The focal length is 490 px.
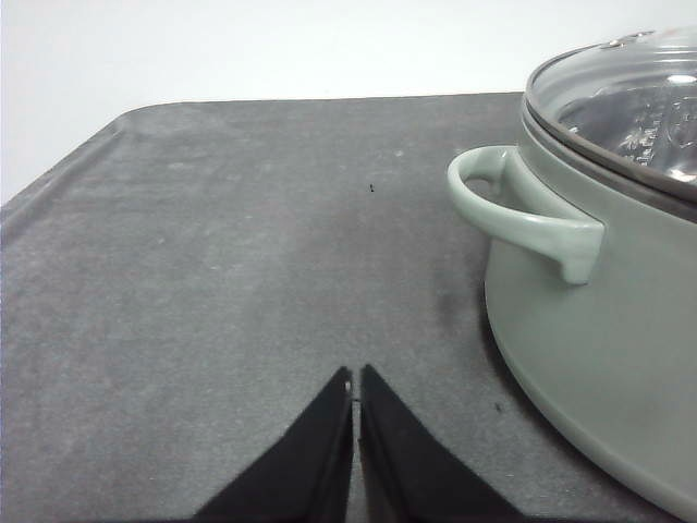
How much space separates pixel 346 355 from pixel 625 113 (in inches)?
8.37

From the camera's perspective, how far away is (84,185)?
503 mm

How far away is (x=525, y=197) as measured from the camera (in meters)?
0.199

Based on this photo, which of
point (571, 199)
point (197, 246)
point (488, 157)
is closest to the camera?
point (571, 199)

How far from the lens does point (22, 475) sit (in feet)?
0.775

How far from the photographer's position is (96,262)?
1.272 feet

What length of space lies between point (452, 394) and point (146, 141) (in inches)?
20.35

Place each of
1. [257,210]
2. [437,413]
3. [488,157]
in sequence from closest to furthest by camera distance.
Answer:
[488,157]
[437,413]
[257,210]

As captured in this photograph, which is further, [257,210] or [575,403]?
[257,210]

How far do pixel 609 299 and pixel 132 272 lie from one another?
327 millimetres

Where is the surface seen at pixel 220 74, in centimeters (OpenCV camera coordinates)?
(-20.0, -26.2, 70.0)

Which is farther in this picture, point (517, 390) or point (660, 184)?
point (517, 390)

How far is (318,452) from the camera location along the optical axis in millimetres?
85

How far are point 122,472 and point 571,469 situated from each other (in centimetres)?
21.0

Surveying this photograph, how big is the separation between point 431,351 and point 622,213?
159 mm

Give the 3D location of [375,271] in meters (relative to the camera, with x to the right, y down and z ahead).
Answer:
(0.009, 0.008, 0.363)

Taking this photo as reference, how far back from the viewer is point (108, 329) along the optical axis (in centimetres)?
32.1

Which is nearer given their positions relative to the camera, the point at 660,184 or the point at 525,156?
the point at 660,184

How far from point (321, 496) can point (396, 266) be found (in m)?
0.297

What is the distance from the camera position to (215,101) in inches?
28.88

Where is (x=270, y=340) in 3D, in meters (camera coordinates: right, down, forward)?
(-0.057, 0.050, 0.308)

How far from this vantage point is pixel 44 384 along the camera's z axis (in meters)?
0.284

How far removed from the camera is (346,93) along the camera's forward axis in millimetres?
715
